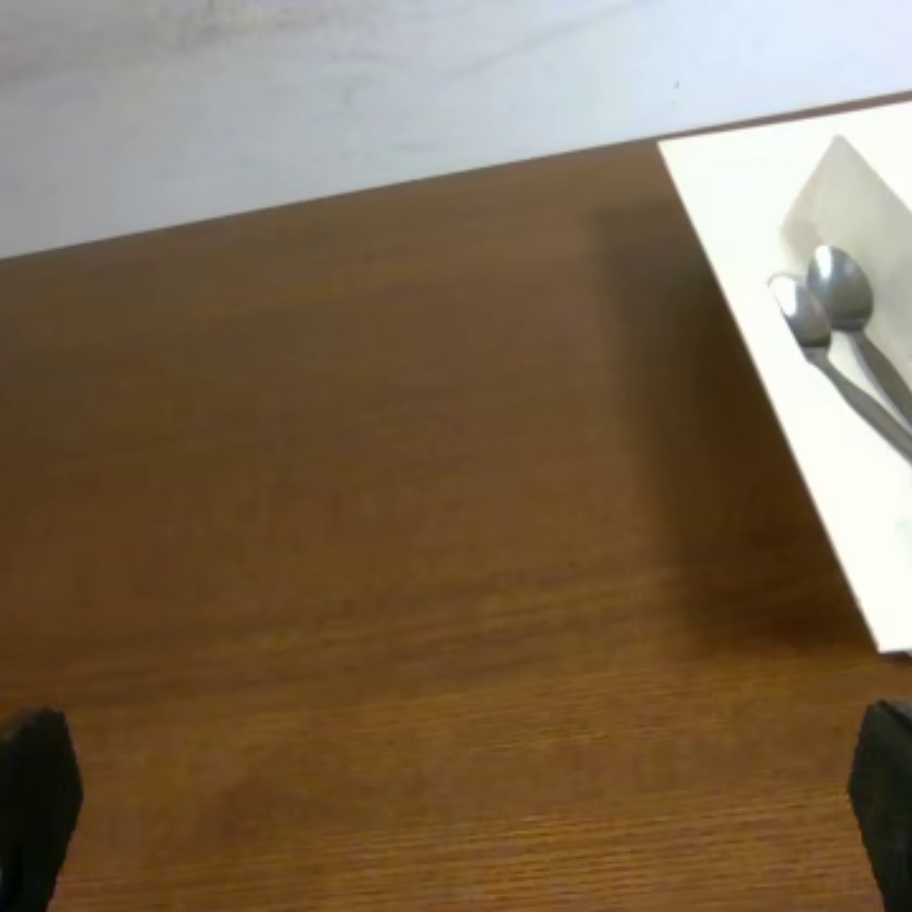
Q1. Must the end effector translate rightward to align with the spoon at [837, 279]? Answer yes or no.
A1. yes

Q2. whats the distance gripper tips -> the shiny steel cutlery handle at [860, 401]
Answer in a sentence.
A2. Distance from the claw tips to the shiny steel cutlery handle at [860, 401] is estimated at 29.7 cm.

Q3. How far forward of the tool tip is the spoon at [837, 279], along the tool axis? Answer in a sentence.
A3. The spoon at [837, 279] lies ahead of the gripper tips, along the gripper axis, by 30.2 cm.

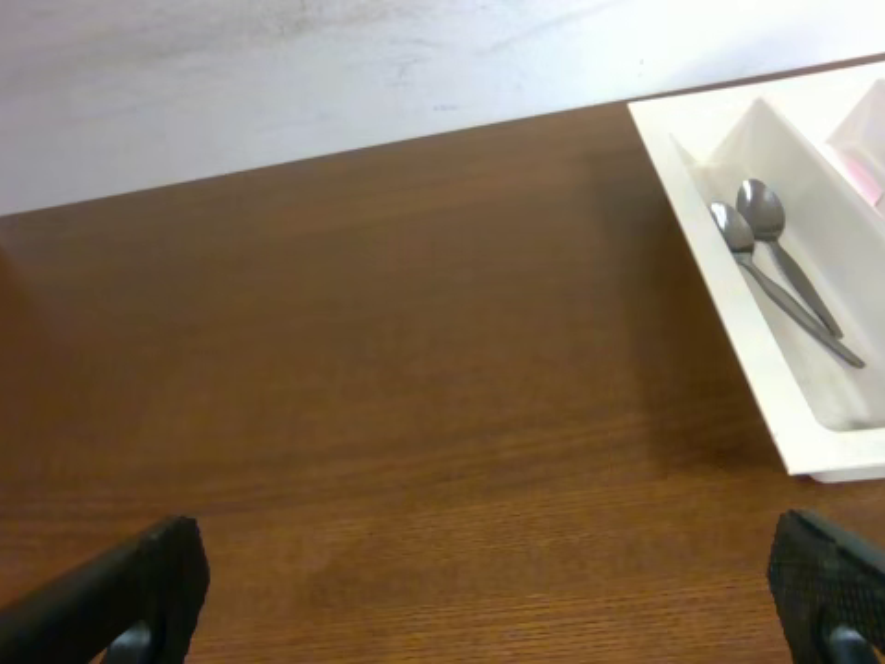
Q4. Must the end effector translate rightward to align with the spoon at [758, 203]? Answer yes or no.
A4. yes

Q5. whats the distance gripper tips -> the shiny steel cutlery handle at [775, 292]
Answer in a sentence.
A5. Distance from the claw tips to the shiny steel cutlery handle at [775, 292] is estimated at 29.8 cm.

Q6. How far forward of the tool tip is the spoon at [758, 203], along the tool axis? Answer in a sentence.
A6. The spoon at [758, 203] lies ahead of the gripper tips, along the gripper axis, by 30.1 cm.

